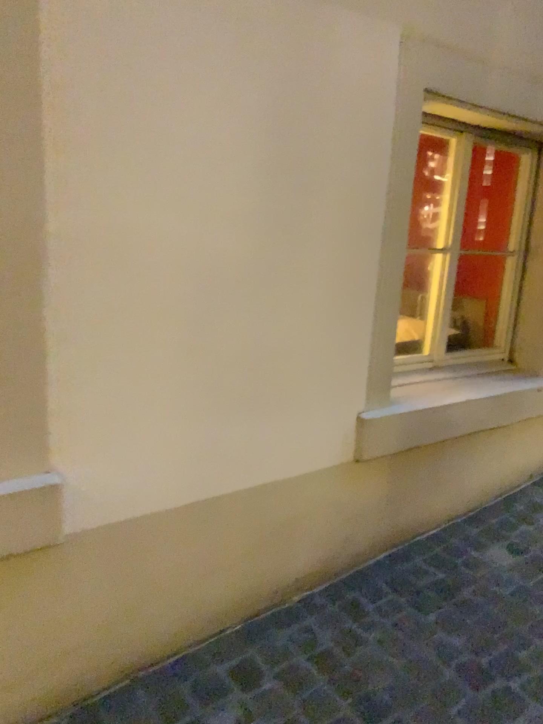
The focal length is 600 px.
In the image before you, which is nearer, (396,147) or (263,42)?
(263,42)

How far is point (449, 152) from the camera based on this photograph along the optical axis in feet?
7.72

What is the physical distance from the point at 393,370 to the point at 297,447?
678 mm

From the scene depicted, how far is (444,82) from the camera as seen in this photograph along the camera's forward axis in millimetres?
1953

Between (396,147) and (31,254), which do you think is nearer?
(31,254)

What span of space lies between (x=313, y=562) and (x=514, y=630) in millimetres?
638

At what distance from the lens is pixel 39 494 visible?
136cm

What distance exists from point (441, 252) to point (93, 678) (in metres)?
1.95

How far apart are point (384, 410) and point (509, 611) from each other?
0.74 metres

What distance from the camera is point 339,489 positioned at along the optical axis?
2.01 meters

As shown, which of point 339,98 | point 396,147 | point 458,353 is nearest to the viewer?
point 339,98

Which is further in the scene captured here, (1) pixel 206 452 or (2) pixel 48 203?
(1) pixel 206 452

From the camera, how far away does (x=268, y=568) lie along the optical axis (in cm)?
189

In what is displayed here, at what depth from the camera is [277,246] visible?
1.67 meters

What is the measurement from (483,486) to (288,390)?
1.19m

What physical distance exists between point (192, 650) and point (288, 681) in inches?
11.8

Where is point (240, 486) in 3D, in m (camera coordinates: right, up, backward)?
(-0.09, -0.39, -1.75)

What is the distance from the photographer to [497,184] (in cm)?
288

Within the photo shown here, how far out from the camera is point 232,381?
167cm

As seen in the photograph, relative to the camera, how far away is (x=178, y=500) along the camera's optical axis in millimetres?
1633

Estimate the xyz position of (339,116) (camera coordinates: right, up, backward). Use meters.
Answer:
(0.20, 0.68, -1.71)

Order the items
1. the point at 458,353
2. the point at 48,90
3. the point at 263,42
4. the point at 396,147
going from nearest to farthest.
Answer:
the point at 48,90, the point at 263,42, the point at 396,147, the point at 458,353

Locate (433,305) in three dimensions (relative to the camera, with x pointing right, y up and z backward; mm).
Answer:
(672, 201, -2496)
